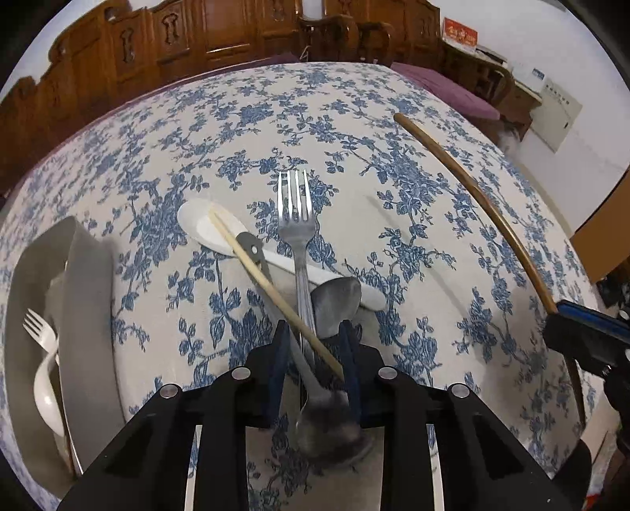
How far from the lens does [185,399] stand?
65 mm

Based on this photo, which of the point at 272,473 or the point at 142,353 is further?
the point at 142,353

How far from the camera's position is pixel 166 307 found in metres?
0.14

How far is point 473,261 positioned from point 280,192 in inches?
6.64

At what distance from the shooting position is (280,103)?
277 millimetres

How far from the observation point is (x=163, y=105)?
1.003 ft

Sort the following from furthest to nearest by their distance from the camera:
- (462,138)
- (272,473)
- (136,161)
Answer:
(462,138) > (136,161) > (272,473)

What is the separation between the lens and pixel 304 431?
10.1cm

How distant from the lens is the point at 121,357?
4.72 inches

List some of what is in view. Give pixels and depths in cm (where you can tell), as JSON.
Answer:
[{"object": "white spoon", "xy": [210, 230], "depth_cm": 16.1}, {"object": "grey tray", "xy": [91, 299]}, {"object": "pale chopstick", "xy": [272, 287], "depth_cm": 14.2}, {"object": "smaller metal spoon", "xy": [337, 299], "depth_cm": 13.7}, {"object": "white plastic fork", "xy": [36, 326]}, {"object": "metal fork", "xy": [297, 220], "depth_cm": 17.6}]

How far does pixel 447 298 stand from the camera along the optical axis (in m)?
0.15

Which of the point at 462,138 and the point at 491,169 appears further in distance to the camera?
the point at 462,138

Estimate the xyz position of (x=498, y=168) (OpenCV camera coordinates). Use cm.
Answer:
(25.9, -13.9, 24.6)

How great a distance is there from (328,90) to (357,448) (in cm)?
43.8

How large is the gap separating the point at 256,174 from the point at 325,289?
12.9 centimetres

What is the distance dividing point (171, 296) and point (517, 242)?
0.653 ft

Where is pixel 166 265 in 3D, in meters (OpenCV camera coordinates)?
(-0.110, -0.001, 0.156)

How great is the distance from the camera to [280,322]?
11.9 cm
